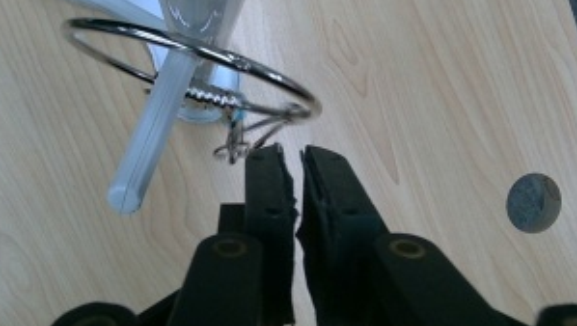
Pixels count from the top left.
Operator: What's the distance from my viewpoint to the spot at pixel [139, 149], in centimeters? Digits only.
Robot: 8.7
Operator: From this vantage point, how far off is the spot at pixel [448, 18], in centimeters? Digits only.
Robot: 33.0
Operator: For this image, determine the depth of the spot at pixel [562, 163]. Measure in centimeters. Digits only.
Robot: 36.0
